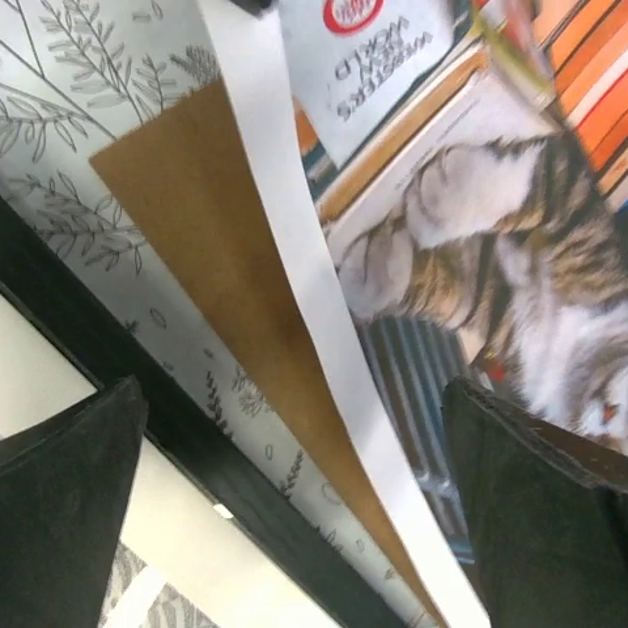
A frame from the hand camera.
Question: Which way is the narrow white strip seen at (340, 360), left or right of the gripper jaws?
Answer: Right, no doubt.

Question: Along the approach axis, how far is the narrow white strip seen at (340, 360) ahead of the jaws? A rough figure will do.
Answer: The narrow white strip seen at (340, 360) is 0.03 m ahead.

